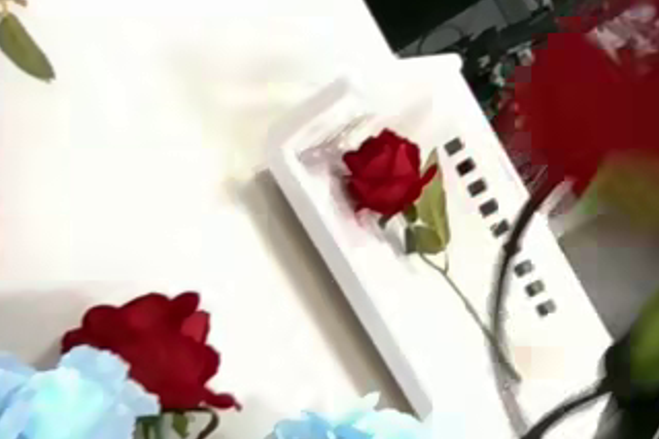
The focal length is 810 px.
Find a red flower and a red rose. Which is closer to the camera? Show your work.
Red flower: at (163, 347), depth ≈ 41.5 cm
Red rose: at (386, 172), depth ≈ 72.4 cm
Depths: 41.5 < 72.4
Closer to the camera: red flower
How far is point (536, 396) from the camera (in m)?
0.827
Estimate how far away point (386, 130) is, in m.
0.746
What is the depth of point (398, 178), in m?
0.728
